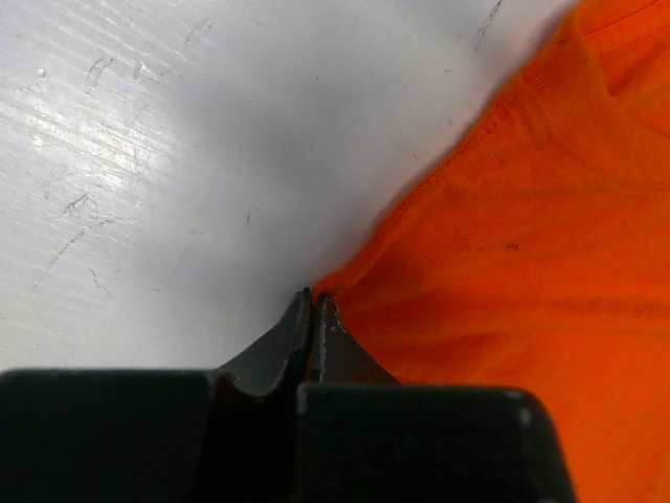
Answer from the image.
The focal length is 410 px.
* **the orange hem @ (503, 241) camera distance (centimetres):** 15.4
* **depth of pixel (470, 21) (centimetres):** 12.0
